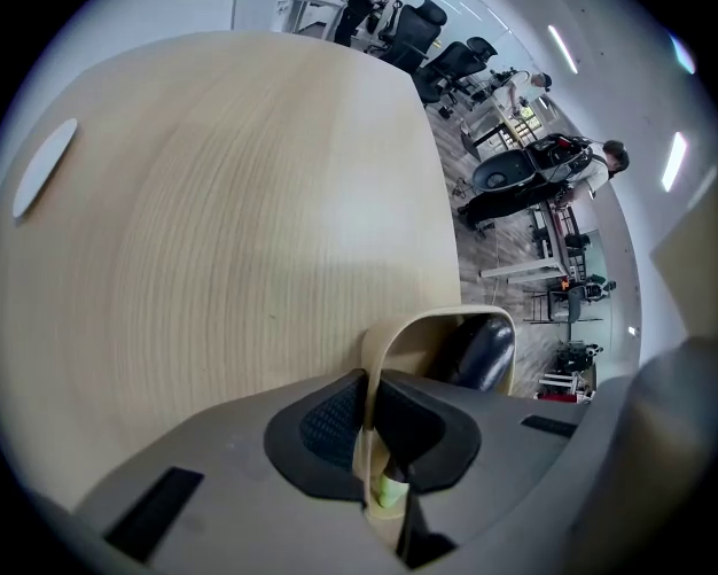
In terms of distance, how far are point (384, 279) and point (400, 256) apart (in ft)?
0.10

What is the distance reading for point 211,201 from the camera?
0.304 feet

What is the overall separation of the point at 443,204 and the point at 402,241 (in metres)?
0.10

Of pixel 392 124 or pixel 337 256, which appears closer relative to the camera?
pixel 337 256

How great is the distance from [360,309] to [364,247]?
5.1 cm

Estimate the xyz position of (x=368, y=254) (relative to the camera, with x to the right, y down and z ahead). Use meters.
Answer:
(0.008, -0.028, 0.141)

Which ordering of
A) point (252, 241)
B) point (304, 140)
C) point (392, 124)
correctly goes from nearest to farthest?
point (252, 241), point (304, 140), point (392, 124)

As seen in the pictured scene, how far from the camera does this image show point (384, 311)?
5.58 inches

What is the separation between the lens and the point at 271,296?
0.353ft

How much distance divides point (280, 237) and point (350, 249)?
53mm

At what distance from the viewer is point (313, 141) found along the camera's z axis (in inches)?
5.15

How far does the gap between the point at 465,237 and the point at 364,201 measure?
156.9cm

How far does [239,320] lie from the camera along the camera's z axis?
97 mm

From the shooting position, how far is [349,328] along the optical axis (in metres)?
0.13

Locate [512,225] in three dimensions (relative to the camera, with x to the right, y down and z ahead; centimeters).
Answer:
(220.0, -88.6, 191.1)

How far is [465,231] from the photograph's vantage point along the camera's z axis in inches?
53.62

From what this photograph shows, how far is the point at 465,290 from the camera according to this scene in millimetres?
1263

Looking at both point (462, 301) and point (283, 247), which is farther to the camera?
point (462, 301)

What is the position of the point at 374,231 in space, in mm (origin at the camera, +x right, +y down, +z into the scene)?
(14, -49, 147)

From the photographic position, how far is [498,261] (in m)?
1.57

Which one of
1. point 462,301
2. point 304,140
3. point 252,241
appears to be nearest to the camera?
point 252,241

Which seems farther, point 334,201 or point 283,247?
point 334,201
